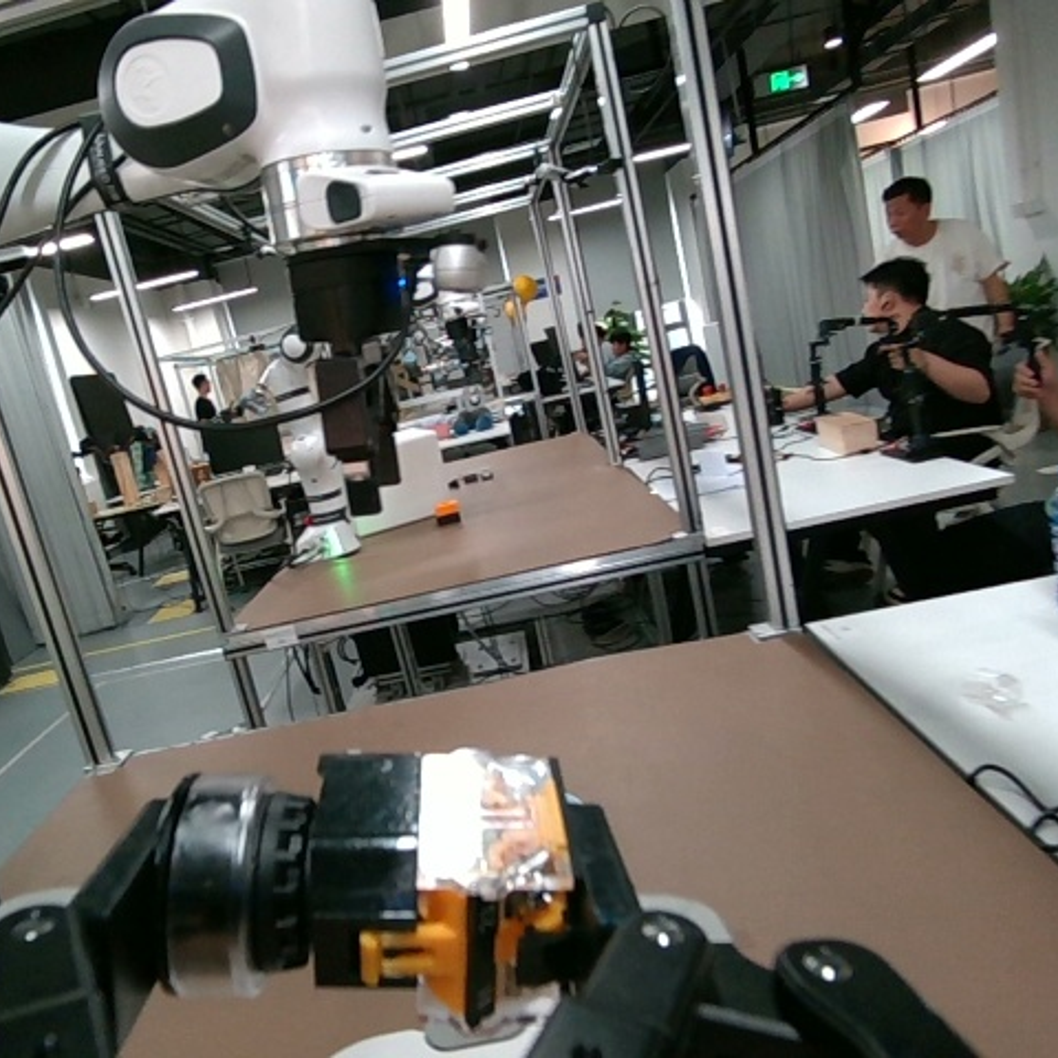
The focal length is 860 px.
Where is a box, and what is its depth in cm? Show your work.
Pixel: (845, 430)
Edge pixels: (818, 438), (876, 428)
Apparent size = √((876 - 818)² + (438 - 428)²) = 59 px
Real size ≈ 18.6 cm
Distance = focal length · real size / apparent size = 860 · 18.6 / 59 = 271.1 cm
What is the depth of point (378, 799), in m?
0.137
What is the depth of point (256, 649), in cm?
214.2
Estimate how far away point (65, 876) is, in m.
1.120
